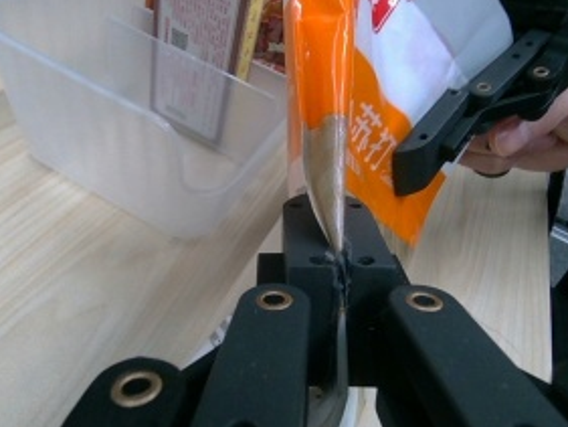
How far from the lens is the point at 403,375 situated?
0.232 ft

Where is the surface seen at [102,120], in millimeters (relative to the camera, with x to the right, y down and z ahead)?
(-84, -43, 201)

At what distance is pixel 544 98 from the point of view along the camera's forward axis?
6.66 inches

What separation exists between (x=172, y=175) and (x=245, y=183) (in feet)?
0.202

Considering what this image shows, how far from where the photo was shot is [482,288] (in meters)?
0.290

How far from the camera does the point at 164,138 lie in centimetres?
19.0

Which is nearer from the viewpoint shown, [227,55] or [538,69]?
[538,69]

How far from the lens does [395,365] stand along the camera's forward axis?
74mm

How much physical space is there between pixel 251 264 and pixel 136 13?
0.197 meters

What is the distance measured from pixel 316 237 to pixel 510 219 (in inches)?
11.99

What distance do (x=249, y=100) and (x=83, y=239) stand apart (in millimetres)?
124

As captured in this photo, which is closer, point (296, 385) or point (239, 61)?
point (296, 385)

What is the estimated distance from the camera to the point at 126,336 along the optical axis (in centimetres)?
21.2

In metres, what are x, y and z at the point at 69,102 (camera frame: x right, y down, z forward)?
(-0.100, -0.052, 0.202)

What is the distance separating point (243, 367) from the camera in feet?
0.188

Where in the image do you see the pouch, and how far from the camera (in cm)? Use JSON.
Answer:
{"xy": [330, 132], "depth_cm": 9.2}

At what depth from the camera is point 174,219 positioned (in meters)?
0.240

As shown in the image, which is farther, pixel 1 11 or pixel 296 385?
pixel 1 11

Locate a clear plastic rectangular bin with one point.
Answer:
(87, 132)
